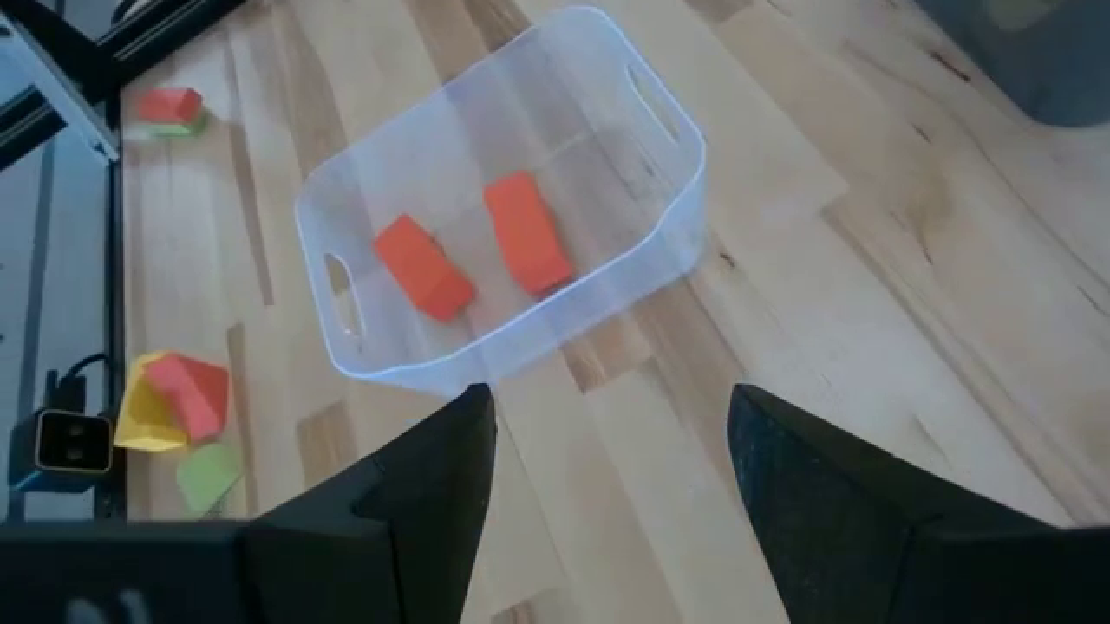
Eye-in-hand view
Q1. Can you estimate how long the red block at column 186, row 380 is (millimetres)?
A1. Best guess, 58 mm.

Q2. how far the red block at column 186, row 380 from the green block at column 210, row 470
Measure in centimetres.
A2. Approximately 6.3 cm.

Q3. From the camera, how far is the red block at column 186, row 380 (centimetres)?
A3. Somewhere near 36.6 cm.

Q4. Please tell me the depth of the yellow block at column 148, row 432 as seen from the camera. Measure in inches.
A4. Its depth is about 14.3 in.

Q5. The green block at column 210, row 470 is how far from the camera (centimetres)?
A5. 35.1 cm, roughly.

